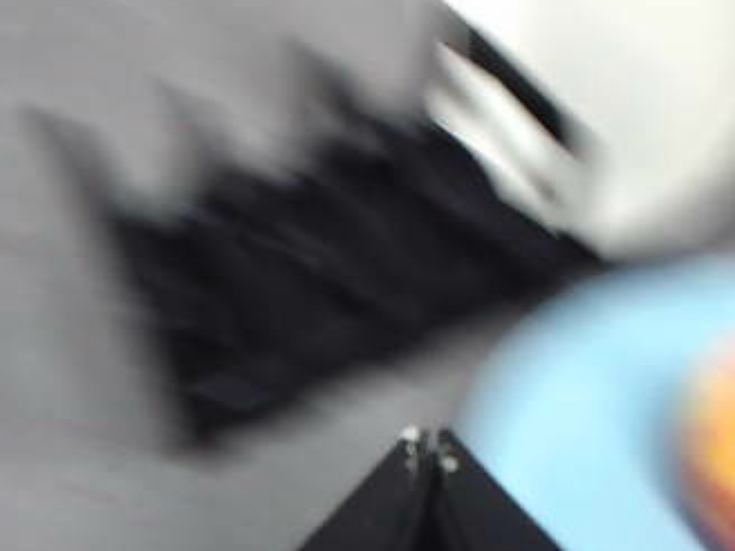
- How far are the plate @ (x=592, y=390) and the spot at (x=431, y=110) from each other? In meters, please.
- That's roughly 0.156 m.
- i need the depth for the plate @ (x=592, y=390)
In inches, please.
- It's 14.7 in away.
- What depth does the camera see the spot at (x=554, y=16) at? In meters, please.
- Roughly 0.431 m from the viewpoint.
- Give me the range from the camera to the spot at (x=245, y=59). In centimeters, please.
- Looks like 54.8 cm.
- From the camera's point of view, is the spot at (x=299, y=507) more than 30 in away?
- No
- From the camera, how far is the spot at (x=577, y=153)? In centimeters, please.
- The camera is 38.0 cm from the spot at (x=577, y=153).
